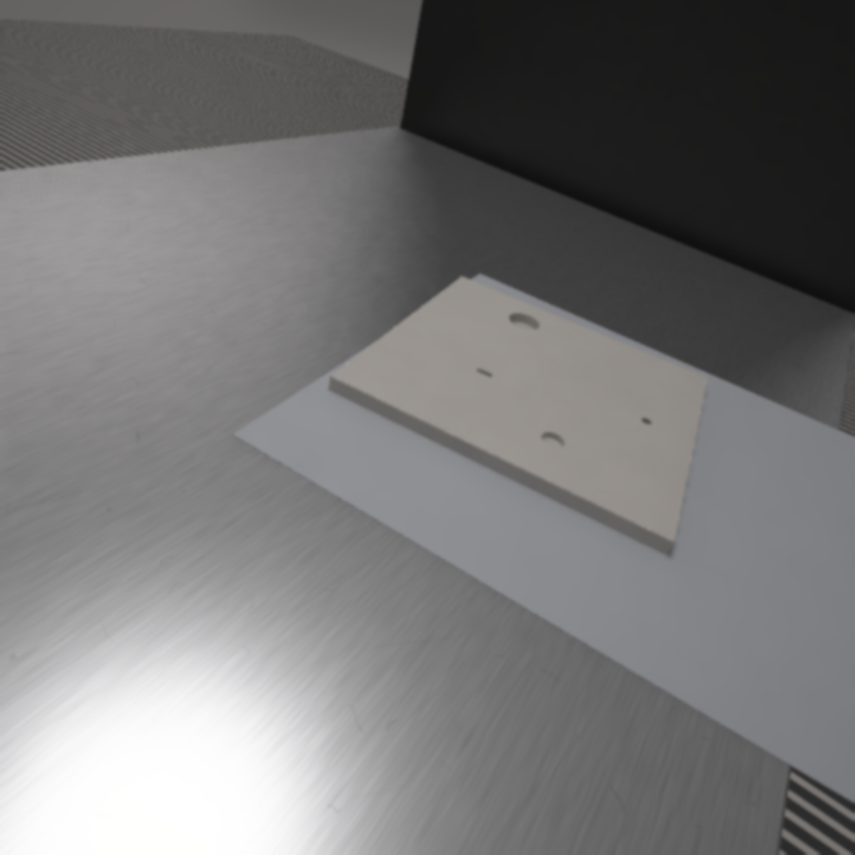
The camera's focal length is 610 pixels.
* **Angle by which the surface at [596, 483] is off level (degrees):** 0 deg
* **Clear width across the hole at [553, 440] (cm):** 1.5 cm
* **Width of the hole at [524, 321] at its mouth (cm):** 2.6 cm
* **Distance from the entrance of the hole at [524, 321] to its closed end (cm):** 0.8 cm
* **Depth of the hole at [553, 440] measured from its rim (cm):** 0.4 cm
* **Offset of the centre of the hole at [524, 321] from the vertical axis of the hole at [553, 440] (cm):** 14.9 cm
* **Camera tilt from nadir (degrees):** 53 deg
